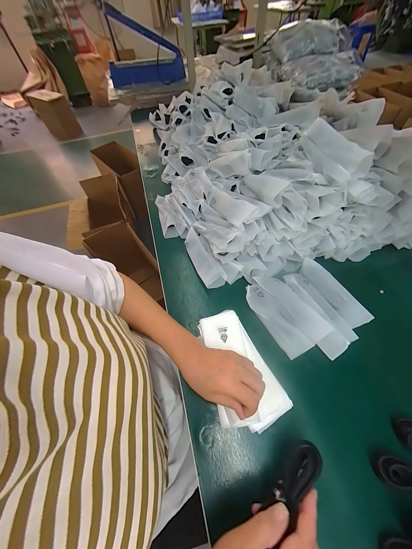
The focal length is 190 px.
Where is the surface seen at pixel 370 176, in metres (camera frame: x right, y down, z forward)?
(0.312, -0.187, 0.366)

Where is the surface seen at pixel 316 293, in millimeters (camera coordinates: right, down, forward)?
(219, 39, 382)

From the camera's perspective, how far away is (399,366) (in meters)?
0.325

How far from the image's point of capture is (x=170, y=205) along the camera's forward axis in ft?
1.780

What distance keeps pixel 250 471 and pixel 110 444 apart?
21.0 centimetres

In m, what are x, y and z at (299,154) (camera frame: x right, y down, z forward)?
(0.195, -0.249, 0.399)

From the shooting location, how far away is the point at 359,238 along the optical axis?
42.0cm

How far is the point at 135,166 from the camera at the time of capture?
1424mm

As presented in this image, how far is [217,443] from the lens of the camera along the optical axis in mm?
280

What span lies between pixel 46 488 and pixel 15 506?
0.015 metres

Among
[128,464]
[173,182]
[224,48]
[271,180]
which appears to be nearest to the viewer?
[128,464]

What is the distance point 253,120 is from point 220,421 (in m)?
0.742

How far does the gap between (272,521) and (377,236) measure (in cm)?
50.6

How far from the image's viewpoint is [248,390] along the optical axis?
0.261m

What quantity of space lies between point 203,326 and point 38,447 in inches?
10.02

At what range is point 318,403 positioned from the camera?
35.8 cm

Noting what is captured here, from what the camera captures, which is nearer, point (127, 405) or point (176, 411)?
point (127, 405)

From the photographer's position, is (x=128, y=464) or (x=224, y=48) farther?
(x=224, y=48)

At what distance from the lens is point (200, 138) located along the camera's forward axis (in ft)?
2.125

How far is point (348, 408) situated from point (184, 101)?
3.376ft

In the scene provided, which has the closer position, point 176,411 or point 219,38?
point 176,411

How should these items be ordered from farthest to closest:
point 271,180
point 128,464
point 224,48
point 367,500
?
point 224,48 > point 271,180 > point 367,500 > point 128,464

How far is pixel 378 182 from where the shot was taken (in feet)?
1.208
